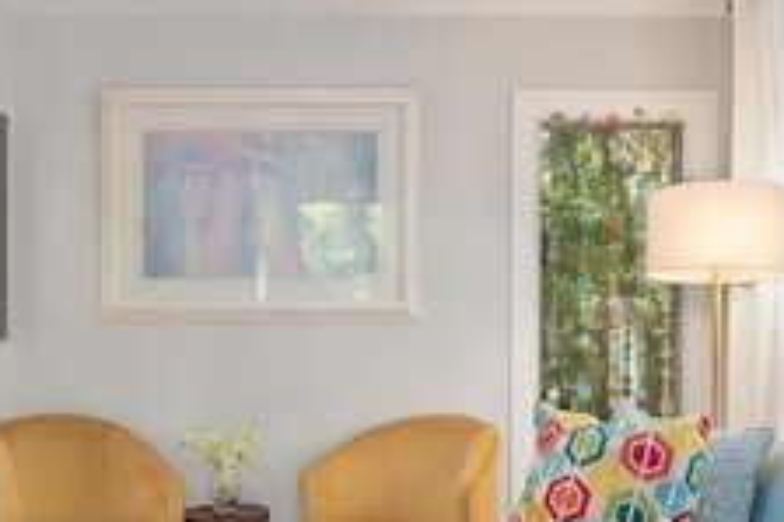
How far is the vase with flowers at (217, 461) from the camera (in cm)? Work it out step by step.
Opposite edges: (221, 428), (221, 511)
Actual span ≈ 29.9 cm
Apparent span = 511 − 428 = 83 px
Focal length ≈ 940 px
Distance from the camera = focal length × actual span / apparent span = 940 × 29.9 / 83 = 338.6 cm
